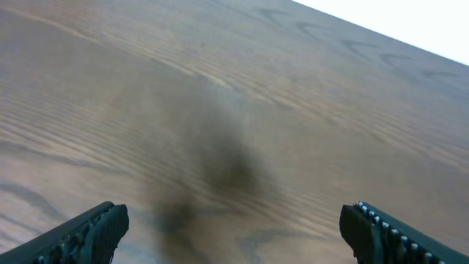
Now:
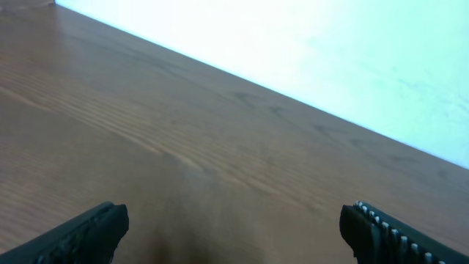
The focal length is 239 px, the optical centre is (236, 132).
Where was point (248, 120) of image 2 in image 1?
[274, 39]
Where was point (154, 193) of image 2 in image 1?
[194, 109]
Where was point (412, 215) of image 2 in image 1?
[428, 127]
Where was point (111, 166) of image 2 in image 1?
[157, 88]
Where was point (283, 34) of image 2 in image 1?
out of view
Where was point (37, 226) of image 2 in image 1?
[115, 133]
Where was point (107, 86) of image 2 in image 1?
[138, 13]
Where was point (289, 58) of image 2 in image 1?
out of view
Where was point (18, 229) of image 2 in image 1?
[104, 135]
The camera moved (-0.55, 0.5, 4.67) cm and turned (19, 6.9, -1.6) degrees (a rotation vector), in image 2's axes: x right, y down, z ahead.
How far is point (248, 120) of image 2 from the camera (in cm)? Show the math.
Match in image 1: (274, 39)
Lens distortion: small
Without the rotation = (274, 39) rotated by (-19, -6.9, 1.6) degrees = (244, 124)
Parallax in x = 244 - 248 = -4 px, too small to triangulate
Depth by eye ≈ 47.3 cm
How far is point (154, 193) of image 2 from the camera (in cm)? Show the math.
Match in image 1: (194, 109)
Lens distortion: small
Without the rotation = (194, 109) rotated by (-19, -6.9, 1.6) degrees = (161, 188)
Parallax in x = 161 - 154 = 7 px, too small to triangulate
Depth by eye ≈ 28.2 cm
